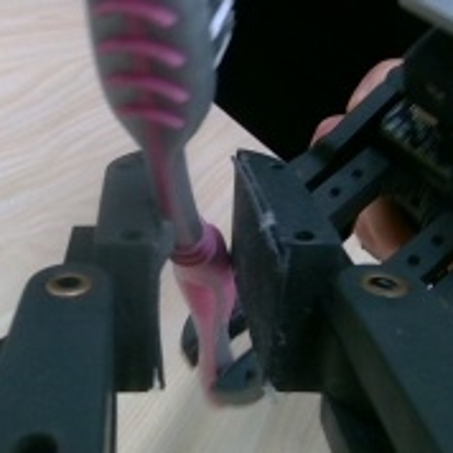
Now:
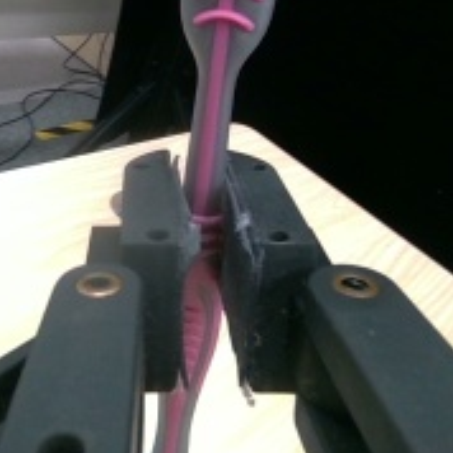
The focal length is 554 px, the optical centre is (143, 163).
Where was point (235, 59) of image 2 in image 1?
moved
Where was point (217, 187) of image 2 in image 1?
on the gripper
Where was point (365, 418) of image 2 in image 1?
on the gripper
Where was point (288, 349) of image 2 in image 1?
on the gripper
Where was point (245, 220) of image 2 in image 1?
on the gripper
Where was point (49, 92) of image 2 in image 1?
out of view
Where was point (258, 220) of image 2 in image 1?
on the gripper
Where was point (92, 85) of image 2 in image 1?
out of view
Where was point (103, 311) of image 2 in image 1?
on the gripper
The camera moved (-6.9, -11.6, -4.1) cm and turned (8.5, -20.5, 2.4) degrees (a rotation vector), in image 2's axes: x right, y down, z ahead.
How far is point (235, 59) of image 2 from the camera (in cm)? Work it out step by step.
Match in image 1: it moved, so can't triangulate
Estimated depth ≈ 9.1 cm
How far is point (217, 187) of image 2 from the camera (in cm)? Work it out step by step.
Match in image 1: it moves with the camera, so can't triangulate
Estimated depth ≈ 9.7 cm
